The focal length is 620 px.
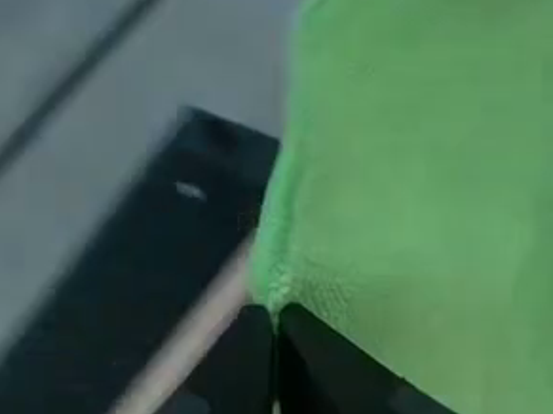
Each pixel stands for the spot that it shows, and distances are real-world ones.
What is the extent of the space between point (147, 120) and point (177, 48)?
267mm

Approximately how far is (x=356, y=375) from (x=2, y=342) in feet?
5.182

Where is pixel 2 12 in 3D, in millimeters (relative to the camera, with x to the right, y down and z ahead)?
(-1004, -715, 2176)

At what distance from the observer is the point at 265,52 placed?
1.723 metres

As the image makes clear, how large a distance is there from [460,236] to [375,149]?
28 millimetres

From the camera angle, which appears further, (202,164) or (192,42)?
(192,42)

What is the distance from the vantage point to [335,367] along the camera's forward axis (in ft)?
0.259

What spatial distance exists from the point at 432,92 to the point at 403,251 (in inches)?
1.44

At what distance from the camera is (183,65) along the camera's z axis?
5.853ft

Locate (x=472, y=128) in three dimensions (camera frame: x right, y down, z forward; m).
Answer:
(0.044, -0.018, 0.145)

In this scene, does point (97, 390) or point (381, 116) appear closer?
point (381, 116)

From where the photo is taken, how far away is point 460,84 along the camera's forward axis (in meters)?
0.144

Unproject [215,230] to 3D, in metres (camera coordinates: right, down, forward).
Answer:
(-0.079, 0.030, 0.778)

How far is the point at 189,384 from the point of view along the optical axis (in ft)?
0.239

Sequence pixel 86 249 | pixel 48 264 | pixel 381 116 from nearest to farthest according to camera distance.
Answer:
pixel 381 116, pixel 86 249, pixel 48 264

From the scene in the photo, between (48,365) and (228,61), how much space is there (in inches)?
46.55

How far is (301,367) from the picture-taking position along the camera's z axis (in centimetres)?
8.3

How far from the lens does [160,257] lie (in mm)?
779

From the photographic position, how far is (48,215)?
64.12 inches

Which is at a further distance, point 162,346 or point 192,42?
point 192,42

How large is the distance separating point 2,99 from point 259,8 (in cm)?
87.4

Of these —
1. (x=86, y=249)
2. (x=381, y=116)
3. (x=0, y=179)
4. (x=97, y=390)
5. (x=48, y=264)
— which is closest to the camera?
(x=381, y=116)

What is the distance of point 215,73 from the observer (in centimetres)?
173.4
